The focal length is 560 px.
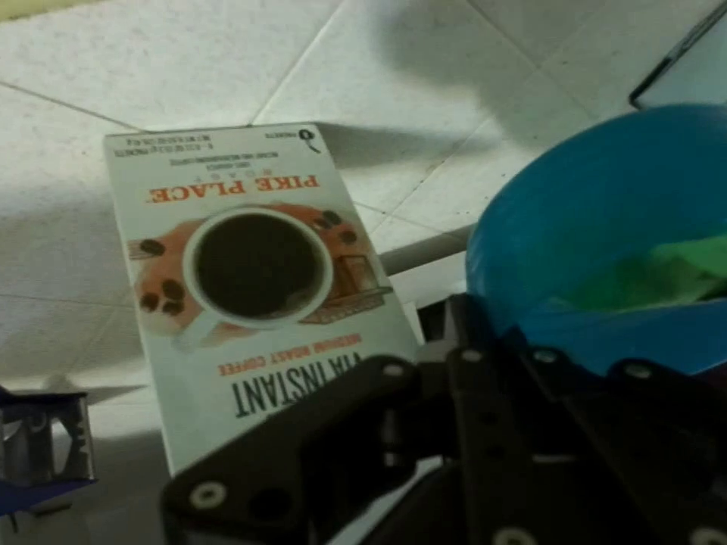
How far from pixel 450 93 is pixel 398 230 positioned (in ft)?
0.325

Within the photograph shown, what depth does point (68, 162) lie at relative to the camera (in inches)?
8.29

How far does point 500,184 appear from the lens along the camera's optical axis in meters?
0.339

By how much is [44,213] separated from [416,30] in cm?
16.7

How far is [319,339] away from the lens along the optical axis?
17.9 centimetres

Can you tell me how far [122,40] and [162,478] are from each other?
1.552ft

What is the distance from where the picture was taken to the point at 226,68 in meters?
0.205

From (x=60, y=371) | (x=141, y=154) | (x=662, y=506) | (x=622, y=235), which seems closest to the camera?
(x=662, y=506)

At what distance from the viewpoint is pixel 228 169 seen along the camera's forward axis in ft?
0.692

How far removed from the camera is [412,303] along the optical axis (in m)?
0.330

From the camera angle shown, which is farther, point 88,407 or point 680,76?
point 88,407

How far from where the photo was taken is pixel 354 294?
0.191 m

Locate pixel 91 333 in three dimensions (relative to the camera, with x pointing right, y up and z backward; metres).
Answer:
(-0.147, -0.033, -0.302)

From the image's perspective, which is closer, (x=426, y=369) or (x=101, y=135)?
(x=426, y=369)

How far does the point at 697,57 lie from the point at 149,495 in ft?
1.943

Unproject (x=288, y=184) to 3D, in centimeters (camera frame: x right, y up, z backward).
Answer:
(-2.9, 3.4, -21.5)

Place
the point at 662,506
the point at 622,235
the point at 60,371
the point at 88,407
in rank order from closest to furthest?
the point at 662,506 → the point at 622,235 → the point at 60,371 → the point at 88,407

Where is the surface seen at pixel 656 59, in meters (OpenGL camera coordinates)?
(0.158, 0.115, -0.298)

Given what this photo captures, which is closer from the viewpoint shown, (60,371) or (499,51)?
(499,51)

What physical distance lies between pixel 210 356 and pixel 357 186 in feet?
0.479

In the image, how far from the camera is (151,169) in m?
0.202

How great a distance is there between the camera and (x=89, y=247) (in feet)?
0.822

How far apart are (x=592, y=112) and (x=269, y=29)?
20.2 centimetres
